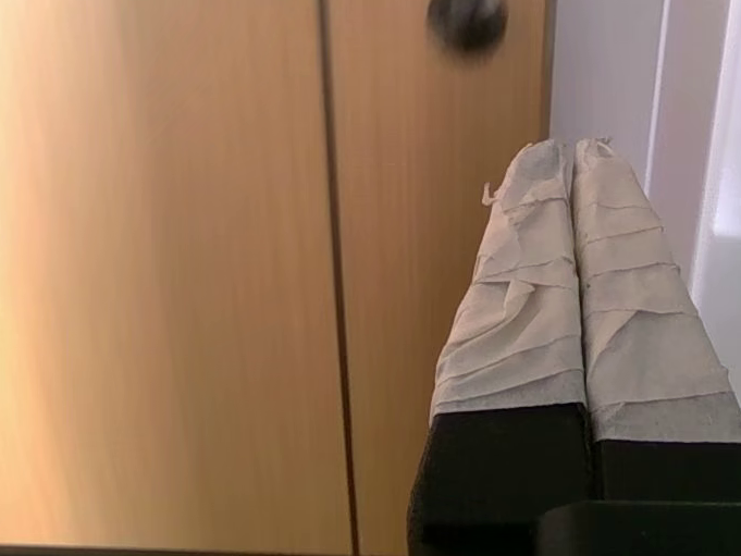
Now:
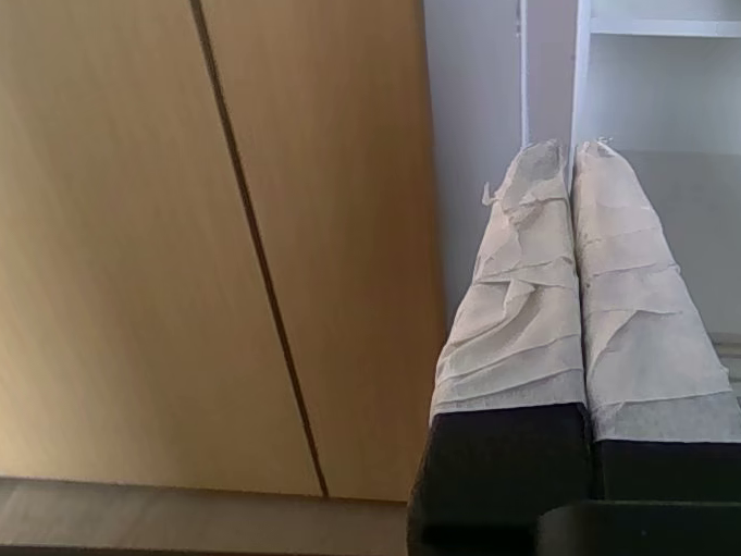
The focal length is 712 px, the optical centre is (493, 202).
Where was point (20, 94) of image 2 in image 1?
[198, 429]
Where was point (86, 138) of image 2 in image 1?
[239, 471]
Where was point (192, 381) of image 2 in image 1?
out of view
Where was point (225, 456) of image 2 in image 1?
out of view
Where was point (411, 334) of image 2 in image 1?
out of view
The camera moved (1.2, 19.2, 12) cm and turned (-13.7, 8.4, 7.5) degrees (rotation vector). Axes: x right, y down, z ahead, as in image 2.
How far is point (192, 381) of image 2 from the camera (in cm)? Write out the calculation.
In image 1: out of view, so can't triangulate
Depth ≈ 76.7 cm
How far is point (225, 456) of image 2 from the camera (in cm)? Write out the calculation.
In image 1: out of view, so can't triangulate
Depth ≈ 86.8 cm
